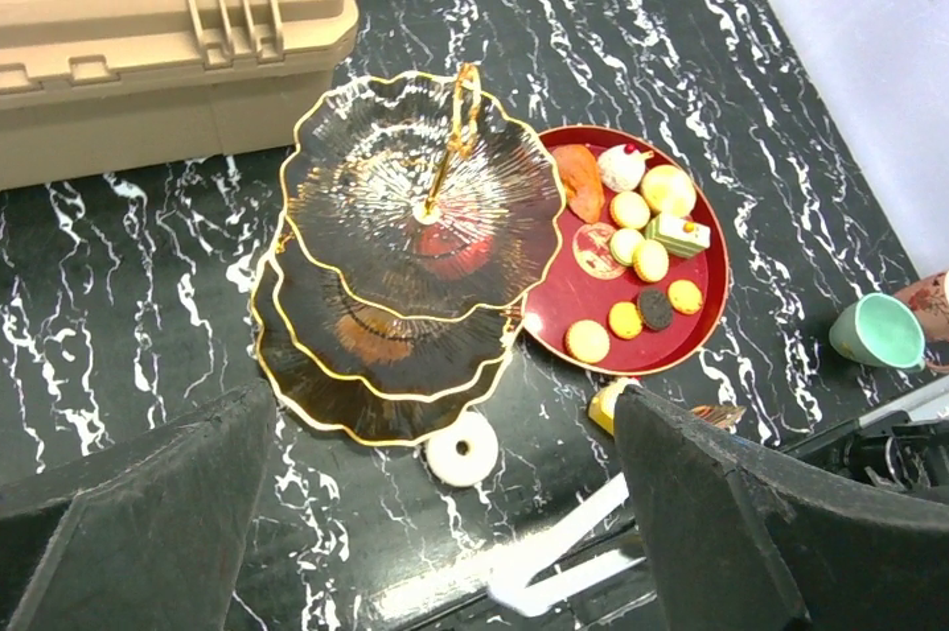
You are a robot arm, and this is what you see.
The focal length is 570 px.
In this wrist-cam shot, is the white donut at pixel x=463, y=446 on the left or the right side of the fingers?
[A] right
[B] left
A
how far ahead along the gripper direction is the white donut at pixel x=463, y=446
[A] 0.029 m
[B] 0.175 m
[C] 0.053 m
[D] 0.097 m
B
